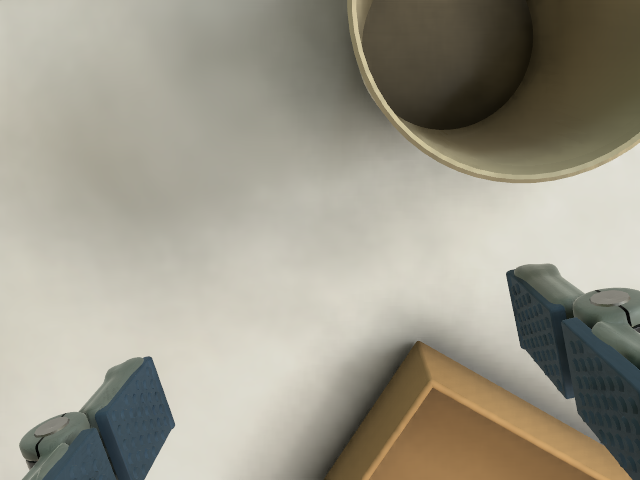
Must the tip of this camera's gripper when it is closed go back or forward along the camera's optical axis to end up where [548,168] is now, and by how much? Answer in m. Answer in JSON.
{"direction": "back", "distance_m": 0.035}

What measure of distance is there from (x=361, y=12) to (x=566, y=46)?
2.68 inches

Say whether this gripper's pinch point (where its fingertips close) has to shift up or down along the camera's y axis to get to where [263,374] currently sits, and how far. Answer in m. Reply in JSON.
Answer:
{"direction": "down", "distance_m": 0.023}

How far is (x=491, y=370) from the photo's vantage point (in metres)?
0.256

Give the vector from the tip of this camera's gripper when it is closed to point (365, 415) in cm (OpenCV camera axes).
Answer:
(1.6, 4.2, 9.6)

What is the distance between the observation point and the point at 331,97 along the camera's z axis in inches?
9.14

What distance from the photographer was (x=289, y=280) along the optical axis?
9.84 inches

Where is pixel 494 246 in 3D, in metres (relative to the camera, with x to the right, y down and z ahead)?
(0.072, 0.003, 0.244)

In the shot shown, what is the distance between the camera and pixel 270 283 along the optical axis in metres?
0.250

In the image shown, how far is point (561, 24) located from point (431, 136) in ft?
0.187

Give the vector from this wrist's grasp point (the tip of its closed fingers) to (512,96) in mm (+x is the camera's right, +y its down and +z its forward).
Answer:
(68, -89, 54)

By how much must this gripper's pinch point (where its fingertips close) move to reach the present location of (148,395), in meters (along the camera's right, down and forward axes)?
(-0.054, 0.009, 0.005)

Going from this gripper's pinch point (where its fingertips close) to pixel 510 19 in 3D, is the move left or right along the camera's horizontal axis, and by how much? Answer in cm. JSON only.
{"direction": "right", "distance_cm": 6.5}

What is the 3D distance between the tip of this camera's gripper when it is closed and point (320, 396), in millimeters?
101

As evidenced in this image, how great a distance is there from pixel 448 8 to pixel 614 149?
0.111m

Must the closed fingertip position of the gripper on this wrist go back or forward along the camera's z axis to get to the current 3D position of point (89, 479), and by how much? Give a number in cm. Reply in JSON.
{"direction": "back", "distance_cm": 3.3}

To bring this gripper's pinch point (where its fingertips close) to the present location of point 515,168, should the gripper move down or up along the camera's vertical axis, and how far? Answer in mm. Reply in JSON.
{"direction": "up", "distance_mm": 52}

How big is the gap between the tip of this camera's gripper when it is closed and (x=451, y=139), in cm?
8.3

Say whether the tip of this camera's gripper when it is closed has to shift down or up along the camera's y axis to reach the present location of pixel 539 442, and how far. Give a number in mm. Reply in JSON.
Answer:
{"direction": "down", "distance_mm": 40}

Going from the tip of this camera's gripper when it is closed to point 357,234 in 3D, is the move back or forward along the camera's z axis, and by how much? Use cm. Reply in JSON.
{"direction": "forward", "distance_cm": 7.8}
